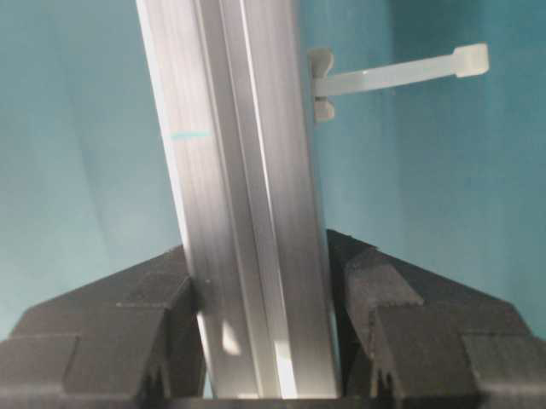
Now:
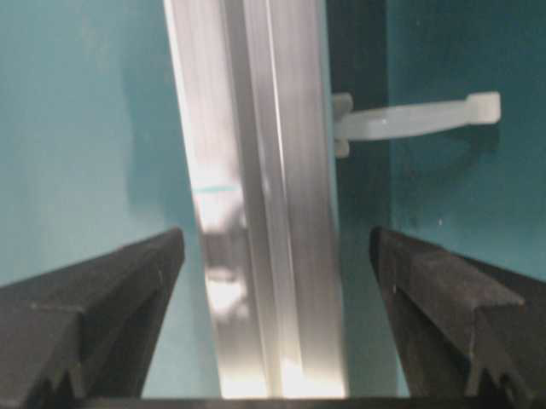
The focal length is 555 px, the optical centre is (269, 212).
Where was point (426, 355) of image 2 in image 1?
on the gripper
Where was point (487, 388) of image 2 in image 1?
on the gripper
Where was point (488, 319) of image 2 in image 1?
on the gripper
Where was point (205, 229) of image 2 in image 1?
moved
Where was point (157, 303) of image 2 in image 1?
on the gripper
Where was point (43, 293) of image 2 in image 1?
on the gripper
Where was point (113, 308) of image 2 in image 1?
on the gripper
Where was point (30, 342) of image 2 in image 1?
on the gripper
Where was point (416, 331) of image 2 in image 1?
on the gripper
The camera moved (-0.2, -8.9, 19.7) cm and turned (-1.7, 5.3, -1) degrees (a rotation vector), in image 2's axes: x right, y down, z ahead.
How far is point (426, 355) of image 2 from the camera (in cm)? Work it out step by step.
In image 1: it moves with the camera, so can't triangulate
Depth by eye ≈ 12.0 cm
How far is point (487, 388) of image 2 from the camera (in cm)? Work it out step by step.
In image 1: it moves with the camera, so can't triangulate
Depth by eye ≈ 8.5 cm
